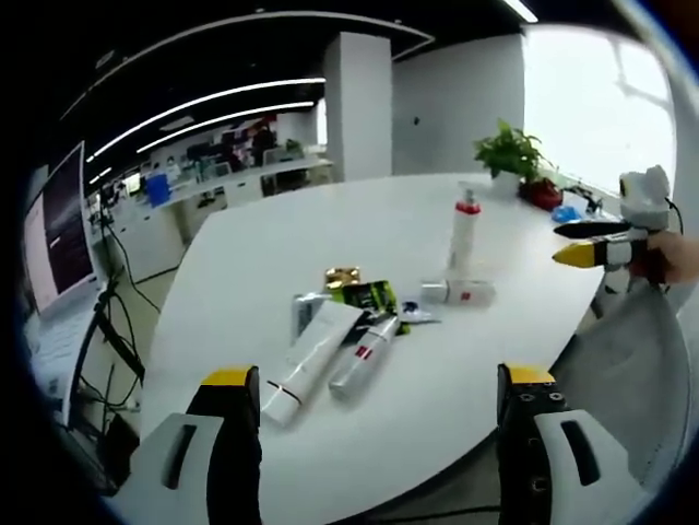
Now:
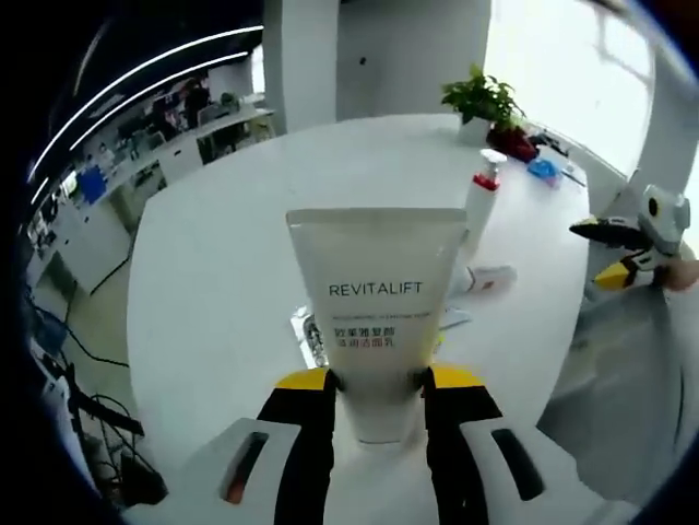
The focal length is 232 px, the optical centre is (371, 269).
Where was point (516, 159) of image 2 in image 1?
[541, 209]
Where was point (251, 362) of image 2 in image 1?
[255, 320]
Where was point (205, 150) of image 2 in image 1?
[268, 188]
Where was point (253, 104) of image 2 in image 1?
[316, 154]
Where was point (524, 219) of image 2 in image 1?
[530, 255]
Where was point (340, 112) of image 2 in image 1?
[394, 170]
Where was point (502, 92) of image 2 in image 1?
[526, 143]
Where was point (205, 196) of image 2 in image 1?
[259, 218]
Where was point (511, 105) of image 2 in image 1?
[538, 157]
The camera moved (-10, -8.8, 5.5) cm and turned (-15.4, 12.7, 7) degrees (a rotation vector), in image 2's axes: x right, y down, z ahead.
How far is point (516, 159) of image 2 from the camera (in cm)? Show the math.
Same point in image 1: (541, 209)
Lens distortion: too large to triangulate
Depth ≈ 80.0 cm
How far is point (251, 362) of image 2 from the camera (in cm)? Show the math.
Same point in image 1: (255, 320)
Lens distortion: too large to triangulate
Depth ≈ 23.2 cm
